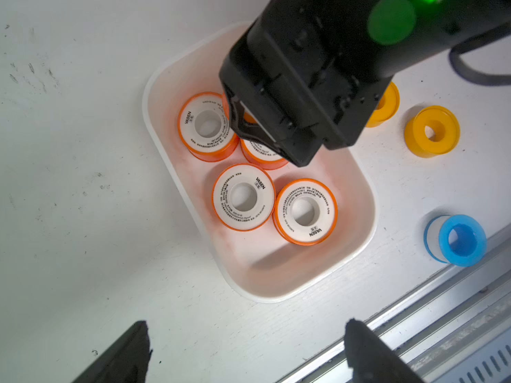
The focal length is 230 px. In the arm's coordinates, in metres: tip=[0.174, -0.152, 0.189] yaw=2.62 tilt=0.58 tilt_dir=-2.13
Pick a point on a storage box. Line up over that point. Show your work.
Storage box: at (267, 263)
Spot straight below the gripper: (252, 266)
Offset right in the image ≈ 0.018 m
Offset up in the image ≈ 0.003 m
Image right, in the arm's axes = (cos(yaw), sin(yaw)) = (cos(2.62), sin(2.62)) = (-0.867, 0.498)
Image up, in the arm's axes = (-sin(yaw), cos(yaw)) = (-0.498, -0.867)
Move = offset right × image right + offset up × image up = 0.018 × (-0.867, 0.498) + 0.003 × (-0.498, -0.867) = (-0.017, 0.006) m
Target = tip + move = (0.174, -0.152) + (-0.017, 0.006) = (0.157, -0.146) m
Length of the move = √((-0.017)² + 0.006²) = 0.018 m
Lined up before the move (within 0.02 m)? 0.018 < 0.02, so yes
